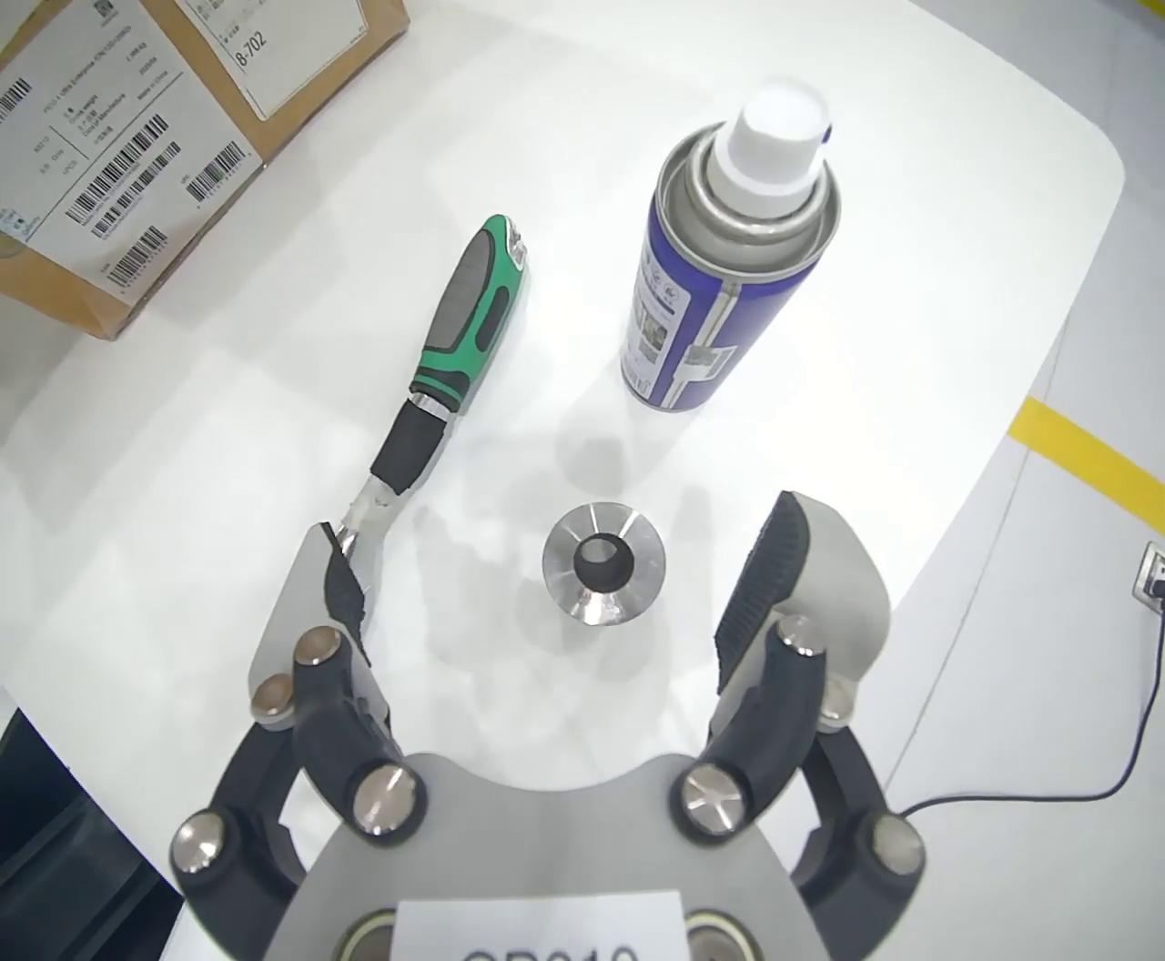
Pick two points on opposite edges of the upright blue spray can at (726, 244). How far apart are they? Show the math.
Physical size ≈ 4.2 cm
Endpoints: (654, 188), (792, 296)
Apparent size = √((792 - 654)² + (296 - 188)²) = 175 px
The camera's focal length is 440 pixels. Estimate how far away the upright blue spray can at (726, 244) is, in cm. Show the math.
Depth = focal length · physical size / apparent size = 440 · 4.2 / 175 = 10.6 cm
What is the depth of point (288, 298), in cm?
20.8
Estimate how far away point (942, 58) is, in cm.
20.1
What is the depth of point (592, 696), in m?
0.178
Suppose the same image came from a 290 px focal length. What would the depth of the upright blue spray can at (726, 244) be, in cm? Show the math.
Depth = focal length · physical size / apparent size = 290 · 4.2 / 175 = 7.0 cm
